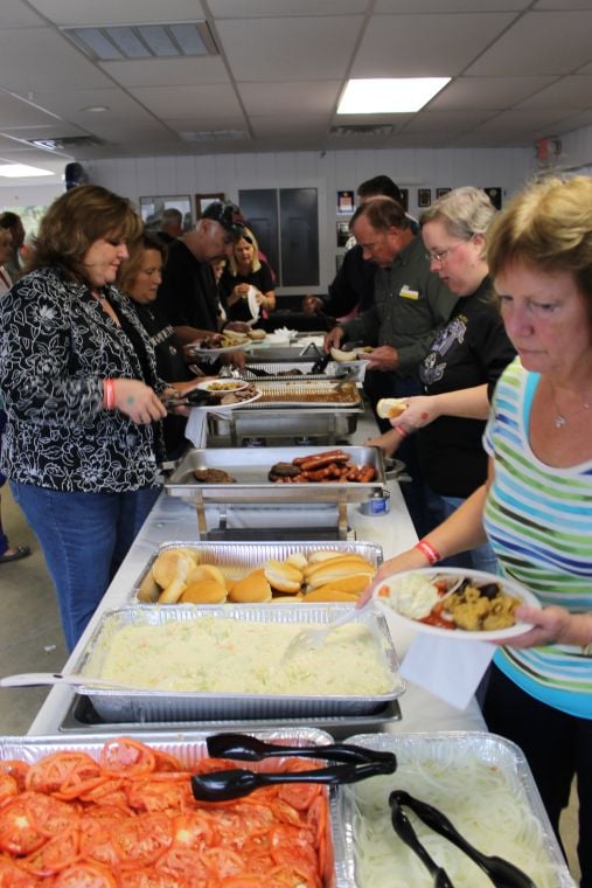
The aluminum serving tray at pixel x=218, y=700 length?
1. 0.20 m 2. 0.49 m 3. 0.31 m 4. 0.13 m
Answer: 2
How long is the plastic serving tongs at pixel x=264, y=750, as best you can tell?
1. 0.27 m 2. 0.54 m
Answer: 1
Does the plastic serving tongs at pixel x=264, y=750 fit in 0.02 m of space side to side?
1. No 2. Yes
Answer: 1
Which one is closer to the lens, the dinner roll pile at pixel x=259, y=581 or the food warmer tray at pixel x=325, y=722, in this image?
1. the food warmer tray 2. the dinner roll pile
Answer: 1
